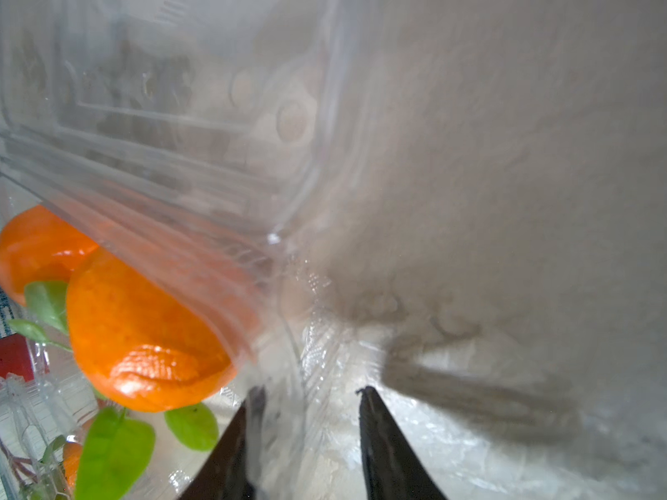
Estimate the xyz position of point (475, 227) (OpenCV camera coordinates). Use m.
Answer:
(0.038, -0.006, 0.080)

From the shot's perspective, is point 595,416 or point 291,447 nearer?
point 595,416

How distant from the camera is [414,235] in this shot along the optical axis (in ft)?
0.289

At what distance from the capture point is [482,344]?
0.086 meters

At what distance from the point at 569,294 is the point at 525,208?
2.2cm

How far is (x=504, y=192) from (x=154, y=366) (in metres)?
0.122

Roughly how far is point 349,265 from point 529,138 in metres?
0.059

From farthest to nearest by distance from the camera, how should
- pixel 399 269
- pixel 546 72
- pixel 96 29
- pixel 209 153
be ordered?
pixel 96 29 > pixel 209 153 > pixel 399 269 > pixel 546 72

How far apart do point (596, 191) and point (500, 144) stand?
0.072 feet

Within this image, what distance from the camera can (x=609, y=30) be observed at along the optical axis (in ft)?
0.200

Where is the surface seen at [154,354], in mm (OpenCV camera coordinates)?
(-65, 35, 97)

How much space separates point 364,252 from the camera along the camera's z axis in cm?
9.7

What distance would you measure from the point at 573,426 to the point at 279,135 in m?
0.119

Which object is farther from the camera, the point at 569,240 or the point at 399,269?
the point at 399,269

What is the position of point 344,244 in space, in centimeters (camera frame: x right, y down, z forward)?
(0.3, -0.2, 10.0)

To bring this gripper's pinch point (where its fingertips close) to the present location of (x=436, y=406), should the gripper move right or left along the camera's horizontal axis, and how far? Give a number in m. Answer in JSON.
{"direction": "right", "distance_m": 0.041}

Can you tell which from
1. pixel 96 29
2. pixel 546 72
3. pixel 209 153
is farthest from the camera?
pixel 96 29

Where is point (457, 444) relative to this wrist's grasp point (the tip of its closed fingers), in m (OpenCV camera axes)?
(0.047, 0.010, 0.001)

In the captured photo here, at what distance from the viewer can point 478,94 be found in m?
0.073

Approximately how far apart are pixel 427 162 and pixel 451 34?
2.9 centimetres

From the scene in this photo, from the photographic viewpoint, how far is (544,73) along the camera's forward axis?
6.7cm

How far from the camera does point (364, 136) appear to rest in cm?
8.8

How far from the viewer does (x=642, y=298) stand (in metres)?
0.068

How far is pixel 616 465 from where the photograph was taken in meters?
0.077

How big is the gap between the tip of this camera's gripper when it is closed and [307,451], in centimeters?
5.4

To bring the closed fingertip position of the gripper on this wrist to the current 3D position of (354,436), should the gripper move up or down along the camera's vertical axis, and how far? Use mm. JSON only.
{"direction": "down", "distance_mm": 22}

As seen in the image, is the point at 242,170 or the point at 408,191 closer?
the point at 408,191
